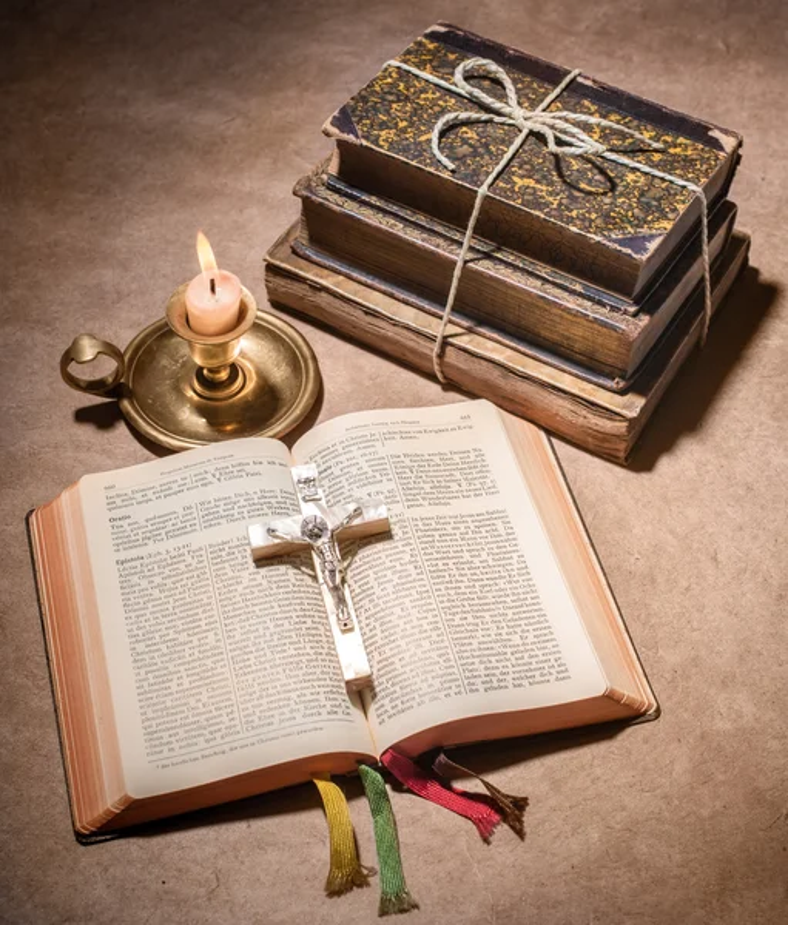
> For this photo, is point <159, 208> or the gold patterned book cover at <537, 181> closer to the camera?
the gold patterned book cover at <537, 181>
> Where along the depth axis is the old hardcover book at <261, 637>, counting from the camera? (Unit: inches)
26.0 in
> Distance between the old hardcover book at <261, 637> and the gold patterned book cover at <537, 181> please
(Unit: inches)
8.8 in
> Compute the depth of the brass candle holder at <205, 376> in camera coordinates. (Unit: inches)
29.5 in
> How much distance separates the camera from the open book page at <210, 622>? (Unit: inches)
26.2 in
> What is the distance between the camera and point <733, 449>? (Unit: inches)
29.5 in
> Where along the depth axis is point <344, 773>, counting from the camera? (Unit: inches)
25.9 in
> If you stretched a string from the open book page at <210, 622> straight to the worn leather book cover at <497, 359>, how long would it be? (Unit: inches)
7.0 in
